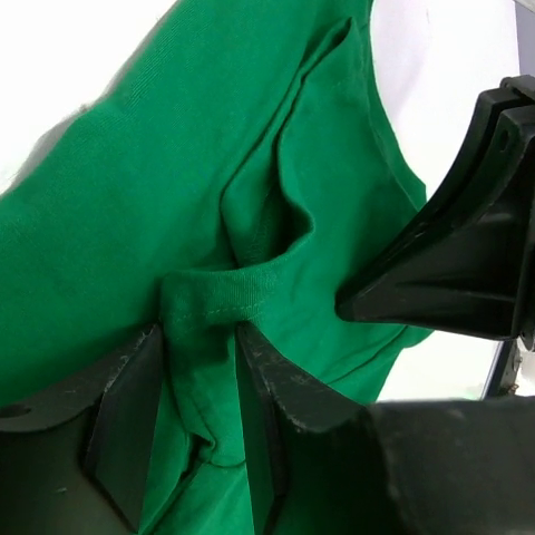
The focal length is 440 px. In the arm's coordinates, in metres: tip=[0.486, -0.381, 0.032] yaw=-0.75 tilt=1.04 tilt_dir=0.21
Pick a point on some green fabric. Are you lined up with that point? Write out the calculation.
Green fabric: pixel (235, 177)
Where the gripper would land if it went straight down: (193, 321)
Gap right in the image ≈ 0.022 m
Gap up in the image ≈ 0.050 m
Image right, in the arm's axes = (cos(yaw), sin(yaw)) = (cos(-0.75), sin(-0.75)) = (0.732, -0.682)
Image up, in the arm's axes = (-sin(yaw), cos(yaw)) = (0.682, 0.732)
Move = gap right × image right + gap up × image up = 0.022 × (0.732, -0.682) + 0.050 × (0.682, 0.732) = (0.050, 0.022) m
New position = tip + move = (0.486, -0.381) + (0.050, 0.022) = (0.536, -0.359) m
Distance to move = √(0.050² + 0.022²) = 0.055 m
Lined up (within 0.02 m)? 0.055 ≥ 0.02, so no
